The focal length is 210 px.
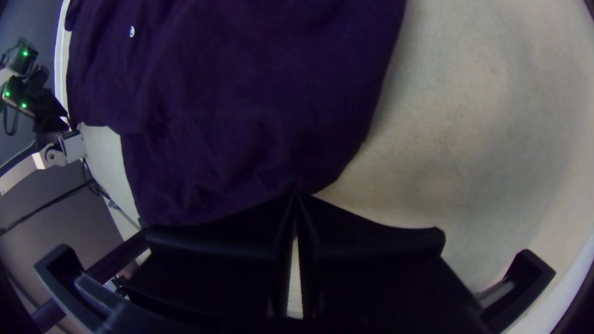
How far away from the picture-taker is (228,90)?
10.7cm

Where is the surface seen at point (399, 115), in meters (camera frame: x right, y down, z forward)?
(0.047, -0.012, 0.090)

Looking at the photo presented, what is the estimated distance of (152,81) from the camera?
0.387 ft

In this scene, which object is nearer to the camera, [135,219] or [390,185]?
[390,185]

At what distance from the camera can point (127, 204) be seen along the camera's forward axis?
24.7cm

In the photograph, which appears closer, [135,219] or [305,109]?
[305,109]

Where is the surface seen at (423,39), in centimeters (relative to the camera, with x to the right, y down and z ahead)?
(5.6, -4.6, 7.5)

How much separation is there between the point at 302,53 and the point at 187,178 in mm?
118

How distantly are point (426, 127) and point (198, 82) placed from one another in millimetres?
123

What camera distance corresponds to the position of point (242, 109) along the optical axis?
0.350 ft

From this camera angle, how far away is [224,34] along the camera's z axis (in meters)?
0.096

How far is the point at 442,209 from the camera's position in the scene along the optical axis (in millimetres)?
94

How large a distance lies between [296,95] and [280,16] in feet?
0.125

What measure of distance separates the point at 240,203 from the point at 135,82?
0.128m

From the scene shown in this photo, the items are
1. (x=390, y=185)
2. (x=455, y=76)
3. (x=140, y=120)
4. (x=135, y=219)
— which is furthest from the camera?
(x=135, y=219)

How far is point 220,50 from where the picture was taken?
0.100 m

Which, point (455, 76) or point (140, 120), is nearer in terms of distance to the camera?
point (455, 76)

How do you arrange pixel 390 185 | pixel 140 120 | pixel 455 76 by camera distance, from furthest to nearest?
pixel 140 120 → pixel 390 185 → pixel 455 76

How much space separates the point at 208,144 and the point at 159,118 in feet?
0.167

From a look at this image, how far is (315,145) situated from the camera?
102mm

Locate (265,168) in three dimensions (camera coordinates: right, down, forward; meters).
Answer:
(-0.017, 0.015, 0.115)

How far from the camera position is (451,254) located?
0.321ft
